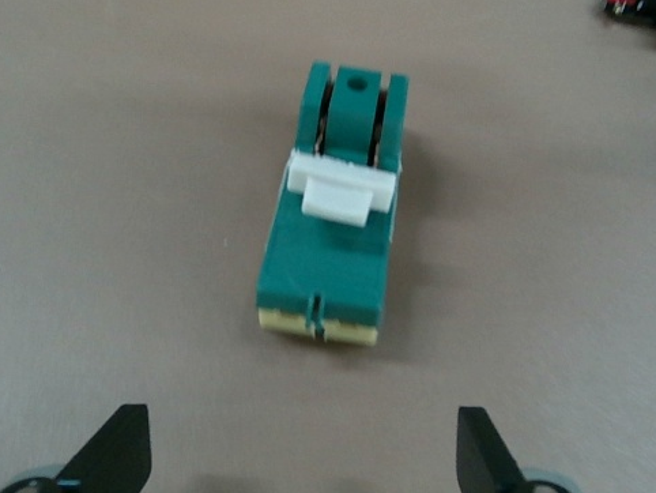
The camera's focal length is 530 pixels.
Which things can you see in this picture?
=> A green and white switch-like device, two black gripper fingers, a partly visible dark item with some red, and a plain greyish-beige surface.
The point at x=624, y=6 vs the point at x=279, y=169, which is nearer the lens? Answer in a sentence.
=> From the camera's viewpoint, the closer of the point at x=624, y=6 and the point at x=279, y=169 is the point at x=279, y=169.
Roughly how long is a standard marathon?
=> About 42 kilometres.
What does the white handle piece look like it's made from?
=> It looks like it's made of plastic.
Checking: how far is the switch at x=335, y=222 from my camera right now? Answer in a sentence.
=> In this image, the depth of the switch at x=335, y=222 is roughly 7.5 in.
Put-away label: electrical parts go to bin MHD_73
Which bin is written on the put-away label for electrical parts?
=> The label says bin MHD_73.
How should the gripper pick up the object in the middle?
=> Grip it gently by its two long sides and avoid pushing on the raised part across the top.
